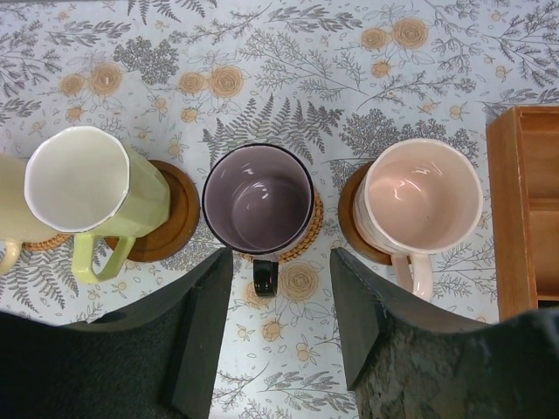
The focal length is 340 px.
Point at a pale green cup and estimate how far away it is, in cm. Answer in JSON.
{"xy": [90, 188], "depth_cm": 31.3}
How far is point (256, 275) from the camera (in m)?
0.268
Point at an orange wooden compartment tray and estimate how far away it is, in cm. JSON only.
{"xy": [521, 150], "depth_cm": 30.5}
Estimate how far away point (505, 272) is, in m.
0.318
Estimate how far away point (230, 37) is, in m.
0.400
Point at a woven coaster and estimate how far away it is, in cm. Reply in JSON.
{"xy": [309, 242], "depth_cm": 34.7}
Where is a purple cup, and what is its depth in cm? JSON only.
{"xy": [258, 189], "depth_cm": 35.1}
